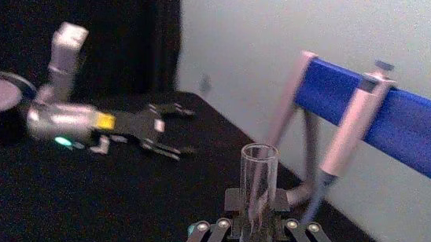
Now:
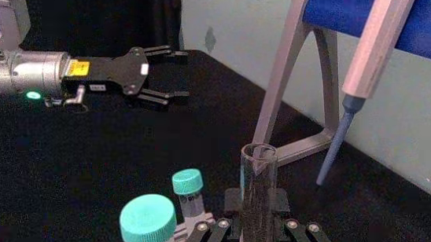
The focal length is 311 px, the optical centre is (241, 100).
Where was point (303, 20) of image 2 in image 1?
[295, 101]
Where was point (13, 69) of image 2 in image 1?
[52, 119]
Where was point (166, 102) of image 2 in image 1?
[177, 157]
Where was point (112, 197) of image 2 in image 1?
[119, 236]
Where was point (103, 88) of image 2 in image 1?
[123, 140]
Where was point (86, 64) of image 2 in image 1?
[112, 118]
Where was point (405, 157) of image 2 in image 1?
[369, 216]
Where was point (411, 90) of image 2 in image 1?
[376, 162]
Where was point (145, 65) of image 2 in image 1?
[159, 122]
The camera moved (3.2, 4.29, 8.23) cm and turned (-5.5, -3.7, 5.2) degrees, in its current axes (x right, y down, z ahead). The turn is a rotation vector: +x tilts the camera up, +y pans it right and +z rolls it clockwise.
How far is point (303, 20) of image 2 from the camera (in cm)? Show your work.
Match in image 1: (295, 101)
Lens distortion: small
Without the rotation = (295, 101) rotated by (5.5, 3.7, -5.2) degrees = (315, 65)
Shift in y = 65 - 20 = 45 px
Pixels from centre = 65 - 100 = -35 px
Depth = (focal length * move down - pixels from centre * move ahead) / shift = (311 * 4.29 - (-35) * 8.23) / 45 = (1334.19 - (-288.05)) / 45 = 1622.24 / 45 = 36.0 cm
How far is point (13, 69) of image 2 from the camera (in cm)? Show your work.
Match in image 1: (52, 119)
Lens distortion: small
Without the rotation = (52, 119) rotated by (5.5, 3.7, -5.2) degrees = (80, 105)
Shift in x = 80 - 13 = 67 px
Pixels from centre = 80 - 241 = -161 px
Depth = (focal length * move right - pixels from centre * move ahead) / shift = (311 * 3.2 - (-161) * 8.23) / 67 = (995.2 - (-1325.03)) / 67 = 2320.23 / 67 = 34.6 cm
